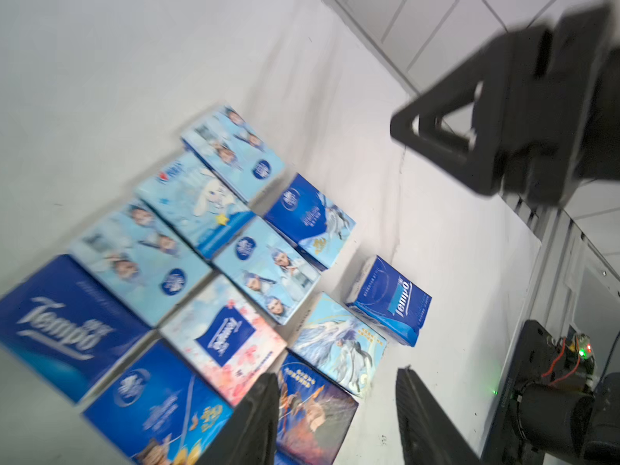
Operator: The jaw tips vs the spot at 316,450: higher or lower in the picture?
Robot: The jaw tips are higher in the picture.
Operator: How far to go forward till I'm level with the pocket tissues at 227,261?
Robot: The approach-axis offset between the TCP and the pocket tissues at 227,261 is 3.9 in.
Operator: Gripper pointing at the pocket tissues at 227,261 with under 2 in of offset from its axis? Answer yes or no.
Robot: no
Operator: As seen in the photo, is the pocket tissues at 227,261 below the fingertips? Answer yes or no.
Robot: No.
